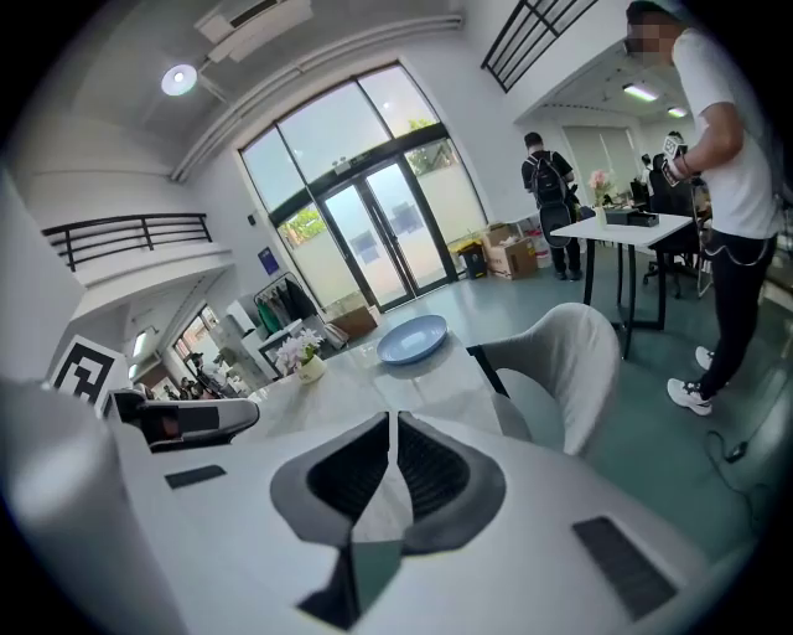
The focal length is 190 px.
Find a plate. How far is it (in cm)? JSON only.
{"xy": [414, 337], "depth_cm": 62.4}
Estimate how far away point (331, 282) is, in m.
3.23
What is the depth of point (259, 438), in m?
0.48
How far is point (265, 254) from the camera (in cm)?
270.4
